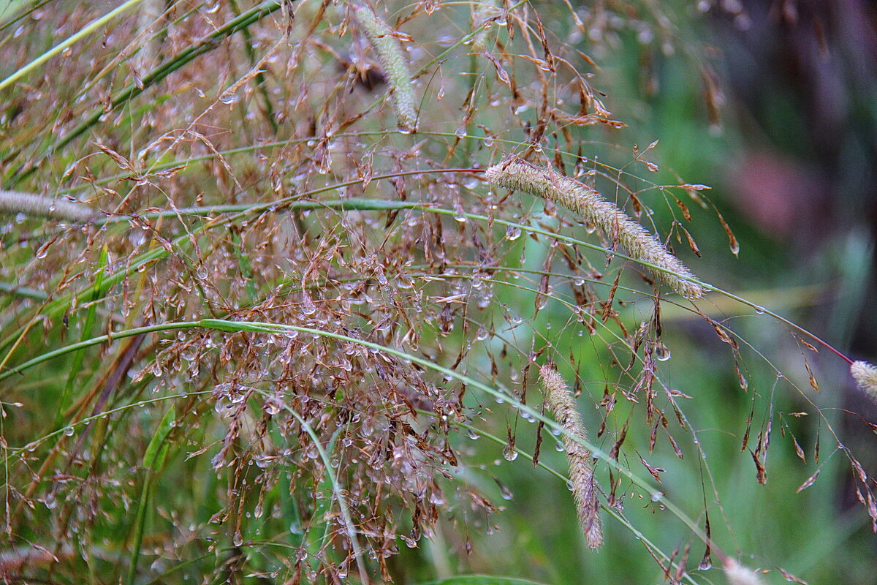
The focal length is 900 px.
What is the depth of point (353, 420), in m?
0.25
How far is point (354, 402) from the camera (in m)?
0.25
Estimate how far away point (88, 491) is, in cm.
26.3
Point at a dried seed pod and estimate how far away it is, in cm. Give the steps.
Pixel: (596, 216)
Endpoints: (505, 159), (701, 287)
Apparent size = sqrt((701 - 505)**2 + (287 - 159)**2) = 234 px
Real size ~ 6.0 cm
Depth = focal length * real size / apparent size = 900 * 6.0 / 234 = 23.1 cm
